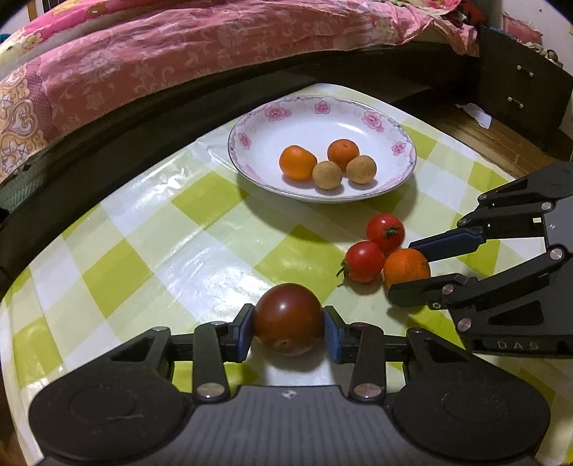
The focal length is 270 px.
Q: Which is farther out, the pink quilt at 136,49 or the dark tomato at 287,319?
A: The pink quilt.
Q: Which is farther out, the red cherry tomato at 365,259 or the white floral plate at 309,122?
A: The white floral plate.
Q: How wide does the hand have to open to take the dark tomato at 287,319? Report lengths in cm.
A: Close to 3.8 cm.
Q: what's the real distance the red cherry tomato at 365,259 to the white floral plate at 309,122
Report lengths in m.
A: Looks like 0.198 m.
